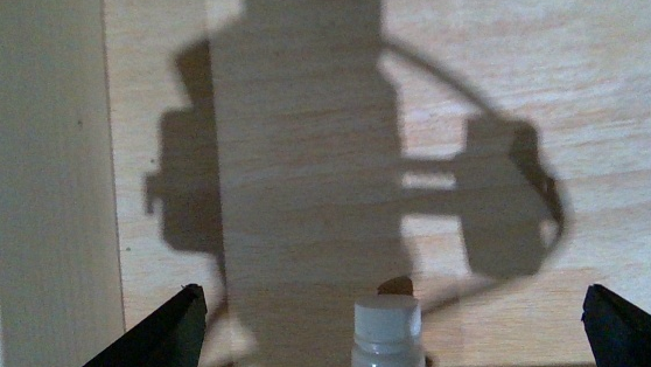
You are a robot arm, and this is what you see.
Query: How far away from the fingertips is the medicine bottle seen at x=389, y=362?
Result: around 8.4 cm
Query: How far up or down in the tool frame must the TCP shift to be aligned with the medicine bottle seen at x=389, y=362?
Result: 7.1 cm down
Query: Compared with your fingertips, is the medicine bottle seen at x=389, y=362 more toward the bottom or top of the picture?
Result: bottom
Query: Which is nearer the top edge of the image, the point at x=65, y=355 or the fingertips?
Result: the fingertips
